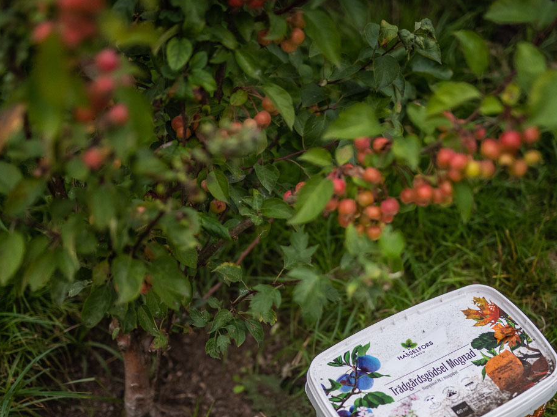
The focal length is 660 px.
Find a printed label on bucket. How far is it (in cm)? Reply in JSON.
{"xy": [432, 374], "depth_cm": 76.4}
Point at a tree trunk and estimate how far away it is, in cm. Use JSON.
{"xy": [135, 376], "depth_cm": 90.4}
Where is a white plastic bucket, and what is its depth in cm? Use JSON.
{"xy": [431, 397], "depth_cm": 74.7}
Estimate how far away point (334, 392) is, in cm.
75.7
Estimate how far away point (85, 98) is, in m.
0.50
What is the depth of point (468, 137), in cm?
58.9
